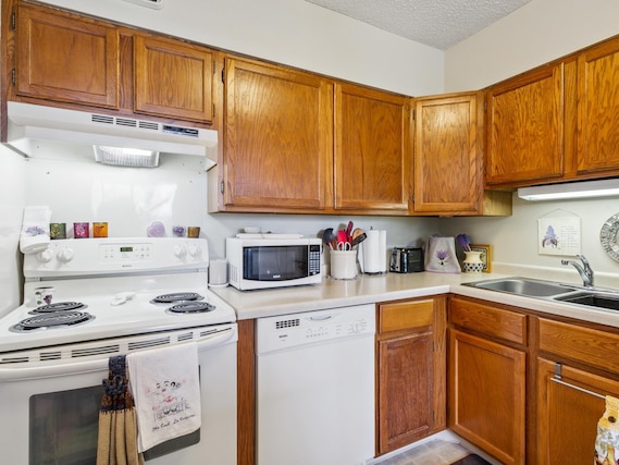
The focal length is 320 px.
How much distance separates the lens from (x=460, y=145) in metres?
2.05

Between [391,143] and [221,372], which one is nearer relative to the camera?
[221,372]

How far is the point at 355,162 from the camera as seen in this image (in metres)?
1.97

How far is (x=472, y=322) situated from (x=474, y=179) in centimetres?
90

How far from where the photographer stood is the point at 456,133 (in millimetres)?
2057

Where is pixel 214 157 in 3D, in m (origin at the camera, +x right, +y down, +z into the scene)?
(-0.47, -0.38, 1.61)

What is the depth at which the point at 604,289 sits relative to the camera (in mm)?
1648

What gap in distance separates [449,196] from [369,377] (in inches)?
48.8

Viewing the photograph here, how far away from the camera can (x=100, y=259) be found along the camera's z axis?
4.94 ft

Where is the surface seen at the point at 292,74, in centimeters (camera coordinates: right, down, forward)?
(-10, -88, 179)

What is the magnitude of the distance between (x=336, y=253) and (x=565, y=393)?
127 centimetres

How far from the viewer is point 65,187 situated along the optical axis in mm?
1535

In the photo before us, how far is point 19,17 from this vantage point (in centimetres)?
126

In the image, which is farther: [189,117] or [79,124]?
[189,117]

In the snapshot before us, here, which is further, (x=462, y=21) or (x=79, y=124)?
(x=462, y=21)

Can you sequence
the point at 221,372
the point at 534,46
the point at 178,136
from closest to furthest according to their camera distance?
the point at 221,372 → the point at 178,136 → the point at 534,46

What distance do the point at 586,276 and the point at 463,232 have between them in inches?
34.6

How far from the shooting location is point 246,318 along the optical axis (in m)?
1.30

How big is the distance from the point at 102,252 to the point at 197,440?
0.93 m

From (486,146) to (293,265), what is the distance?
142 cm

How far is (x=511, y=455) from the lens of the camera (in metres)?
1.52

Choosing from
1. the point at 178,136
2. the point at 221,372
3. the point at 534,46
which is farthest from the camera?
the point at 534,46

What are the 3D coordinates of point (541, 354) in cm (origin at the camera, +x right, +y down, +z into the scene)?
(103, 54, 141)
